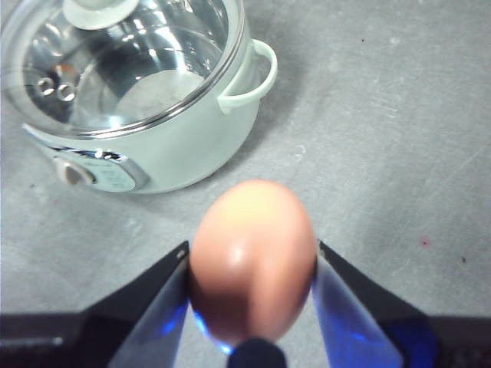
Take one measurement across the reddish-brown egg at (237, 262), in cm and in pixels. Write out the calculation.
Physical span: about 4.0 cm
Endpoints: (190, 261), (313, 264)
Apparent span = sqrt((313 - 190)^2 + (264 - 261)^2) = 123 px
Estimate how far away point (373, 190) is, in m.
0.375
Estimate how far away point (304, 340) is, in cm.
32.5
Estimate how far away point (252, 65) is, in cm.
32.5
